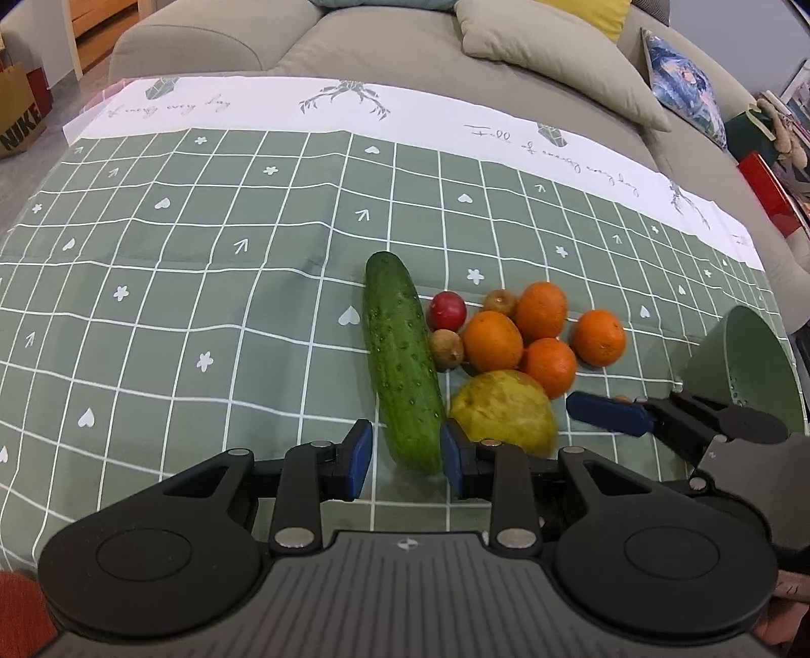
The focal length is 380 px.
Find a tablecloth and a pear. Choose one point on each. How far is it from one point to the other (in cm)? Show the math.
Tablecloth: pixel (202, 283), depth ≈ 24.5 cm
Pear: pixel (503, 413), depth ≈ 19.1 cm
Difference across the image ≈ 21.6 cm
Depth difference = 24.5 − 19.1 = 5.4 cm
Total distance = √(difference across the image² + depth difference²) = √(21.6² + 5.4²) = 22.3 cm
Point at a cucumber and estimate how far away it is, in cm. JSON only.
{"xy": [399, 354], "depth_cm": 21.9}
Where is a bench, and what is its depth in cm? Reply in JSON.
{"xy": [177, 303], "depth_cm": 23.5}
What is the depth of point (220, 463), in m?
0.086
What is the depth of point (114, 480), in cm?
17.2
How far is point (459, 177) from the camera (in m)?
0.357
